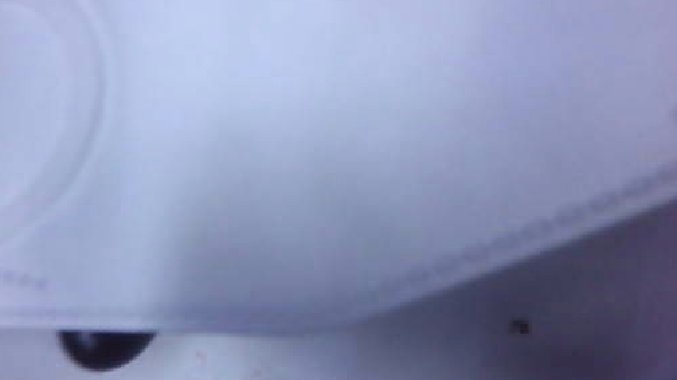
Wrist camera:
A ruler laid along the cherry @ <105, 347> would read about 1.4 centimetres.
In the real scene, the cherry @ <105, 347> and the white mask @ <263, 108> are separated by 5.3 centimetres, point to point.
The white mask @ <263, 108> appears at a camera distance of 11.7 centimetres.
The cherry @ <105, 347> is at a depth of 11.0 centimetres.
